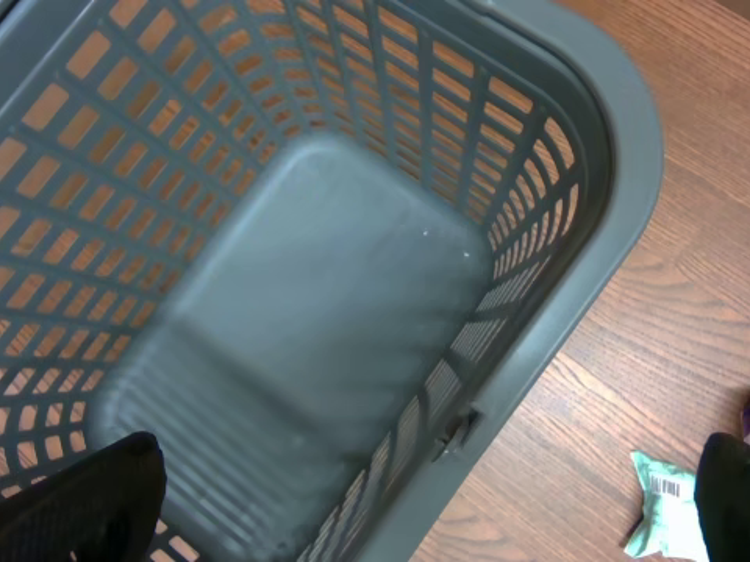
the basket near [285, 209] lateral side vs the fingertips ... left
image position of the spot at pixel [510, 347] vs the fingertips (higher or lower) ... higher
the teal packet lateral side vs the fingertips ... right
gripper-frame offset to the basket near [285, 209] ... left 130 millimeters, then down 78 millimeters, then forward 396 millimeters
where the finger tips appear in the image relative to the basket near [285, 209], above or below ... below
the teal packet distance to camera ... 418 millimeters
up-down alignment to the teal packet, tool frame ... down 298 millimeters
